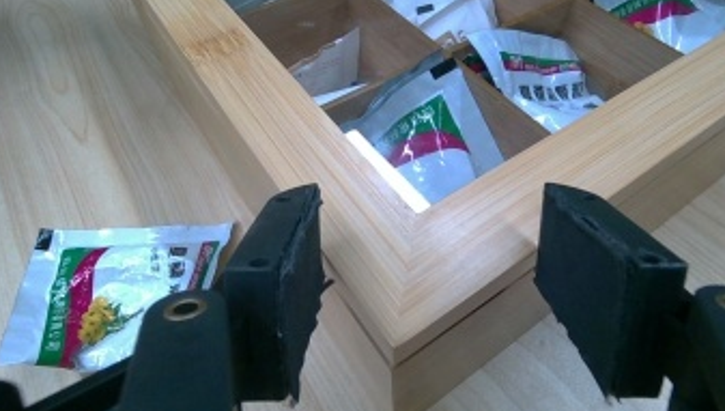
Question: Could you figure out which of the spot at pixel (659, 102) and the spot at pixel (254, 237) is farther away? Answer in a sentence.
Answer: Of the spot at pixel (659, 102) and the spot at pixel (254, 237), the one sitting further away is the spot at pixel (659, 102).

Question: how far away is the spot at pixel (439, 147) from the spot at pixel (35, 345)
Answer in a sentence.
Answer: A string stretched from the spot at pixel (35, 345) to the spot at pixel (439, 147) would measure 16.0 cm.

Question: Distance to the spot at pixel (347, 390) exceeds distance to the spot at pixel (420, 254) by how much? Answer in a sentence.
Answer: The extra depth of the spot at pixel (347, 390) over the spot at pixel (420, 254) is 8.4 cm.

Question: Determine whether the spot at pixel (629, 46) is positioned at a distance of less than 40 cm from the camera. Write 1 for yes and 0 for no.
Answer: 1

